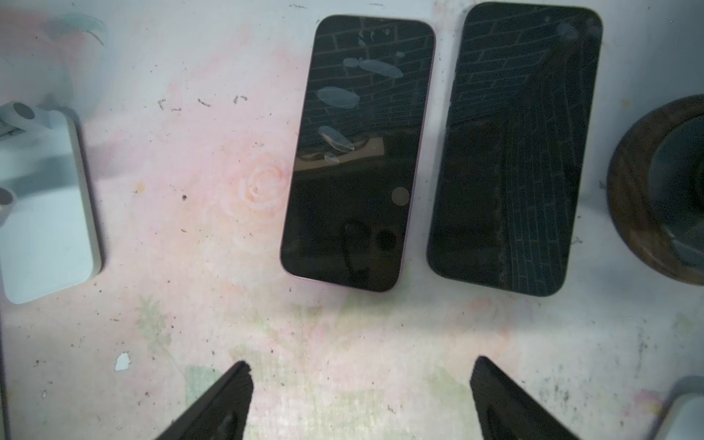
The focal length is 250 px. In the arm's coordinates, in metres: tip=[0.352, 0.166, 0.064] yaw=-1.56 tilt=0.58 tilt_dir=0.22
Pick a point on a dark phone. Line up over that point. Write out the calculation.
Dark phone: at (514, 153)
Spot straight below the gripper: (367, 330)
Gap right in the image ≈ 0.082 m
Gap up in the image ≈ 0.092 m
Image right, in the arm's axes = (cos(yaw), sin(yaw)) = (cos(-1.56), sin(-1.56)) = (0.011, -1.000)
Image up, in the arm's axes = (-sin(yaw), cos(yaw)) = (1.000, 0.011)
Move = gap right · image right + gap up · image up = 0.082 · (0.011, -1.000) + 0.092 · (1.000, 0.011) = (0.093, -0.081) m
Target = tip + move = (0.352, 0.166) + (0.093, -0.081) = (0.445, 0.085) m
Length of the move = √(0.093² + (-0.081)²) = 0.123 m
Lined up before moving (within 0.02 m)? 0.123 ≥ 0.02, so no
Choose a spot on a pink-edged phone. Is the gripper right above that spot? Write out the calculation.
Pink-edged phone: at (357, 153)
Spot straight below the gripper: (367, 330)
Gap right in the image ≈ -0.003 m
Gap up in the image ≈ 0.095 m
Image right, in the arm's axes = (cos(yaw), sin(yaw)) = (cos(-1.56), sin(-1.56)) = (0.011, -1.000)
Image up, in the arm's axes = (-sin(yaw), cos(yaw)) = (1.000, 0.011)
Move = gap right · image right + gap up · image up = -0.003 · (0.011, -1.000) + 0.095 · (1.000, 0.011) = (0.095, 0.004) m
Target = tip + move = (0.352, 0.166) + (0.095, 0.004) = (0.447, 0.170) m
Length of the move = √(0.095² + 0.004²) = 0.095 m
Lined up (within 0.02 m)? 0.095 ≥ 0.02, so no
